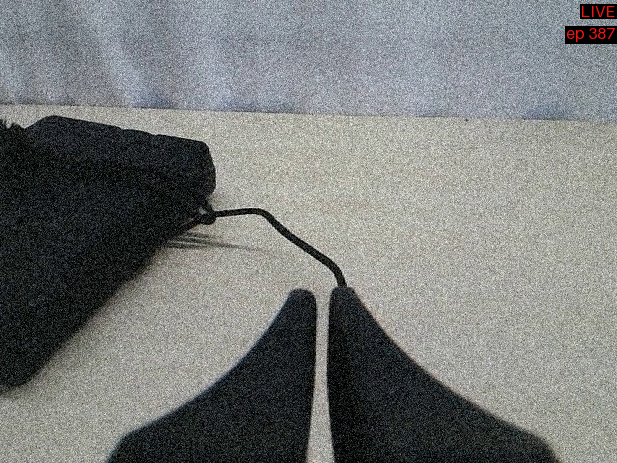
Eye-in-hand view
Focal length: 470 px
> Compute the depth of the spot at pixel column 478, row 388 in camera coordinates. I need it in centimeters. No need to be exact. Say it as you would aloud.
Thirty-two centimetres.
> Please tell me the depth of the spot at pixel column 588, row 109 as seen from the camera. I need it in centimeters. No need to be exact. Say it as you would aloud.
Sixty-nine centimetres.
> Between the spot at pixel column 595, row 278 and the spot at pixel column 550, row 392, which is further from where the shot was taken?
The spot at pixel column 595, row 278.
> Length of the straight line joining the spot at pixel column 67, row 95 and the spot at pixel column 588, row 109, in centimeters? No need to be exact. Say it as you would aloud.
Seventy-nine centimetres.
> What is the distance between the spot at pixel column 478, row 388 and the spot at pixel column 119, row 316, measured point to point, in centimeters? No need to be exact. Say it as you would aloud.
Twenty-seven centimetres.
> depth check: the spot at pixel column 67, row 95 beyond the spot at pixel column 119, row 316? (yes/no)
Yes.
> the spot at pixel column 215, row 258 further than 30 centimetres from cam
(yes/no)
Yes.
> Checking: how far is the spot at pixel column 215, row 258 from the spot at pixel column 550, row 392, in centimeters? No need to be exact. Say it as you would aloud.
Twenty-eight centimetres.
